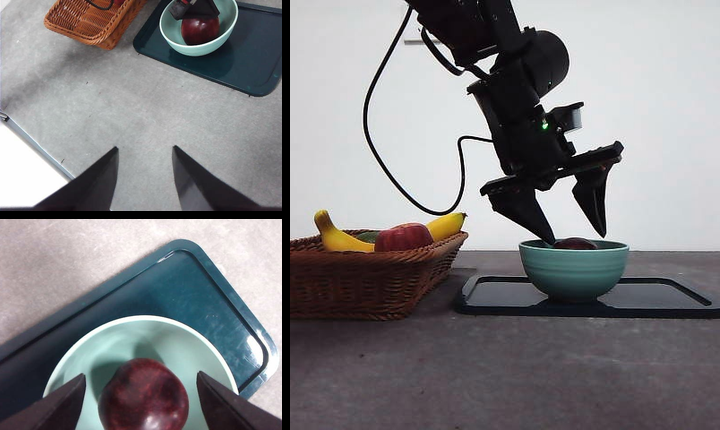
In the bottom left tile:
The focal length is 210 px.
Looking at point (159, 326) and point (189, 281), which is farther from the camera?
point (189, 281)

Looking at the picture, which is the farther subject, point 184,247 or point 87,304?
point 184,247

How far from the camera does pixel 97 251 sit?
0.209m

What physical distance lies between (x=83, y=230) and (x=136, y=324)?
12.3 cm

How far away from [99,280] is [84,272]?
1.6cm

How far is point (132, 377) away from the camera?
0.134 metres

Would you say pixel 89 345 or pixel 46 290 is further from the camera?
pixel 46 290

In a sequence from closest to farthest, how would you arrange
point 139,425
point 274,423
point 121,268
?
point 274,423
point 139,425
point 121,268

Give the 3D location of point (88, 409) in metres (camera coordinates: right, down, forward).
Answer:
(-0.041, 0.067, 0.169)

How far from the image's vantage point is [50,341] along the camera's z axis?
180 mm

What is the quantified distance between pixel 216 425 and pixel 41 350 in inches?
5.61

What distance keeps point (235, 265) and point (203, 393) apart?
17.5 cm

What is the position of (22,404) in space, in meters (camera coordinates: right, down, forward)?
(-0.091, 0.062, 0.166)

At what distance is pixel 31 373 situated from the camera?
172 millimetres

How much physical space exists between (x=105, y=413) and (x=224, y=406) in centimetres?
7.4

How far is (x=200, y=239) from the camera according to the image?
9.17 inches

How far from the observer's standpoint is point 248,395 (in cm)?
19.8

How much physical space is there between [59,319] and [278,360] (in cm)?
21.0

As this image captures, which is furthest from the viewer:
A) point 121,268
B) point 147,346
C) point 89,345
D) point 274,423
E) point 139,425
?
point 121,268

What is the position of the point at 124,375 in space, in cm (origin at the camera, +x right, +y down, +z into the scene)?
(-1.0, 3.3, 13.7)

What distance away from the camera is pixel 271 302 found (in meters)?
0.231

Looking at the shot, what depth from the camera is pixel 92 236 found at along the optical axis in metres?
0.212

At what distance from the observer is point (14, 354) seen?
6.78 inches
